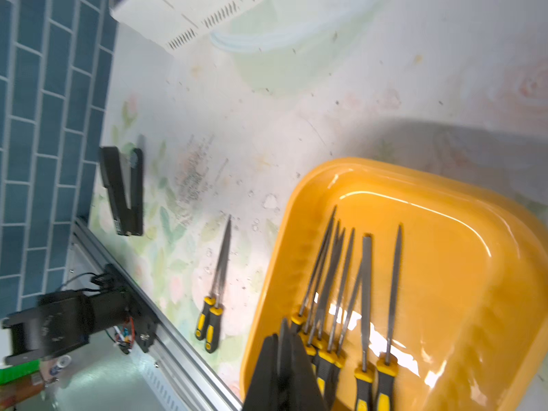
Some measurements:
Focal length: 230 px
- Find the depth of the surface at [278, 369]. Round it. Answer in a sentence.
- The estimated depth of the surface at [278, 369] from the camera is 7 cm.
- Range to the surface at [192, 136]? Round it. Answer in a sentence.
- The surface at [192, 136] is at a depth of 36 cm.
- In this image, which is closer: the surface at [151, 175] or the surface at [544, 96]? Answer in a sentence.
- Looking at the surface at [151, 175] and the surface at [544, 96], the camera sits closer to the surface at [544, 96].
